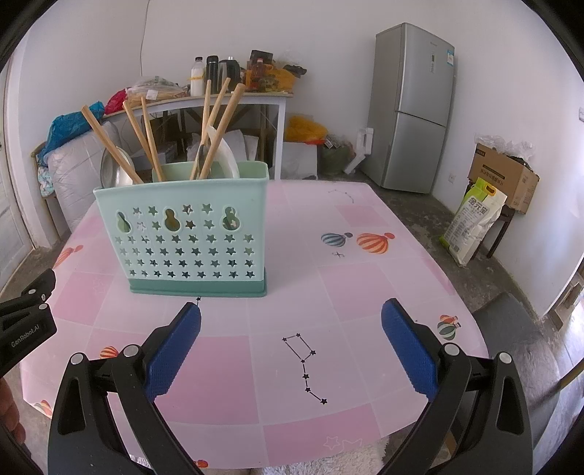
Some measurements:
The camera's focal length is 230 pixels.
Is the spot at 344,380 at less than 400 millimeters from the camera? Format: JSON Answer: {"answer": true}
Estimate the distance from the camera to the spot at 279,86. Report lengths in mm. Format: JSON Answer: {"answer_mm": 1147}
I need to know: is the spot at 110,285 over 100 millimeters from the camera? Format: JSON Answer: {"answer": true}
How far does the spot at 341,79 sit from the spot at 259,254? Report lengths in mm. Format: JSON Answer: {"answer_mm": 2328}
what depth is the spot at 341,79 at
Report lengths in mm. Format: JSON Answer: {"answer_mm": 1794}
